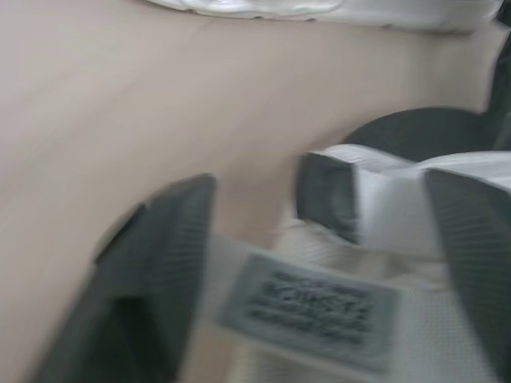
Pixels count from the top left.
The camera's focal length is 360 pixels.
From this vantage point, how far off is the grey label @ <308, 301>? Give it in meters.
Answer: 0.082 meters
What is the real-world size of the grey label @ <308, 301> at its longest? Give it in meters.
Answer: 0.039 meters
